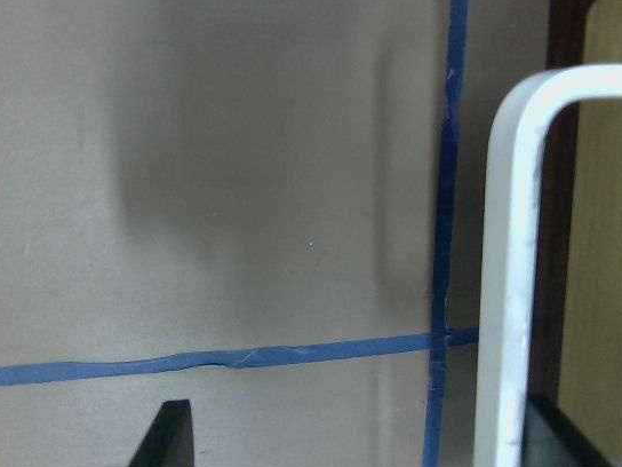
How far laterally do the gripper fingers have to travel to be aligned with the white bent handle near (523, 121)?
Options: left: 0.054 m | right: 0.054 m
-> right: 0.054 m
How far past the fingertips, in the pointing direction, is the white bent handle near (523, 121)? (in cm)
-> 1.3 cm
